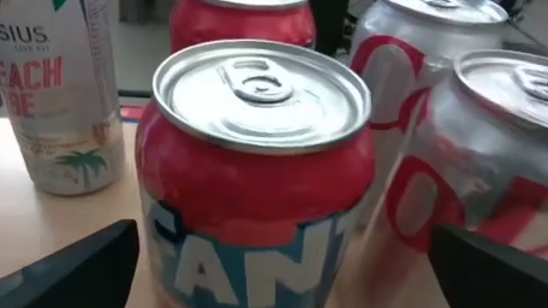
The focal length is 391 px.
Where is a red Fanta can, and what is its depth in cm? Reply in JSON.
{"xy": [252, 201], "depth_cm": 8.6}
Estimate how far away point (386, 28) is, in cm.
16.7
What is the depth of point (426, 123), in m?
0.12
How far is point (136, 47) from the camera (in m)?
2.41
